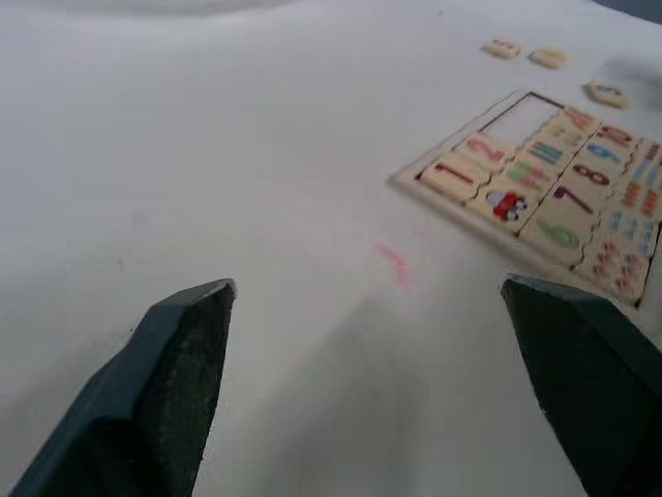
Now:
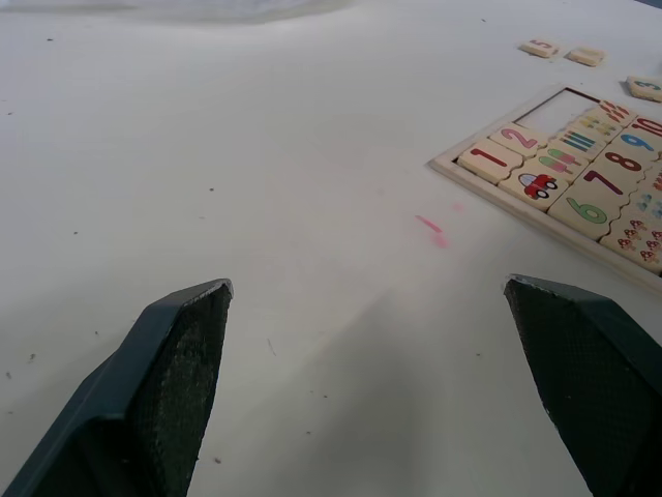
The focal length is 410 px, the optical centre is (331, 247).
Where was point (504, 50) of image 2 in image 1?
[467, 50]
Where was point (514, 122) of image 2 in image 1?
[479, 132]
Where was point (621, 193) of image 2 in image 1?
[591, 211]
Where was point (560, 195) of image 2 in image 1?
[530, 215]
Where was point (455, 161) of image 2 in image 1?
[419, 177]
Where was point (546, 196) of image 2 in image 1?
[516, 217]
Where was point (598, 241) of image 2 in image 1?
[572, 270]
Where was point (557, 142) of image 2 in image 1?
[524, 154]
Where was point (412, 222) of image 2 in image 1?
[371, 252]
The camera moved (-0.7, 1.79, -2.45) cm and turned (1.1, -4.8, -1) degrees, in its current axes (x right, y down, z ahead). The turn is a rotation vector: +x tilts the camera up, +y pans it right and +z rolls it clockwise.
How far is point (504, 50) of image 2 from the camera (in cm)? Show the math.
Same point in image 1: (467, 50)
Lens distortion: small
With the camera's turn undone = (467, 50) rotated by (-1.1, 4.8, 1) degrees = (508, 56)
Disparity in y = 56 - 50 = 6 px, too small to triangulate
Depth by eye ≈ 38.7 cm
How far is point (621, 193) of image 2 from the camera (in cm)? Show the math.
Same point in image 1: (591, 211)
Lens distortion: small
With the camera's turn undone = (591, 211) rotated by (-1.1, 4.8, 1) degrees = (642, 222)
Disparity in y = 222 - 193 = 29 px
Pixels from centre = 222 - 247 = -25 px
Depth = (focal length * move down - pixels from centre * move ahead) / disparity = (410 * 1.79 - (-25) * (-2.45)) / 29 = (733.9 - 61.25) / 29 = 672.65 / 29 = 23.2 cm
